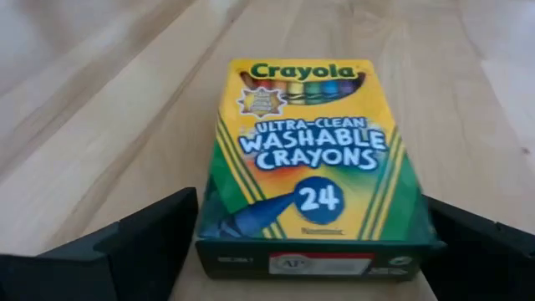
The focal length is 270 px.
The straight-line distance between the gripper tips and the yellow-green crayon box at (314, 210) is 3cm.
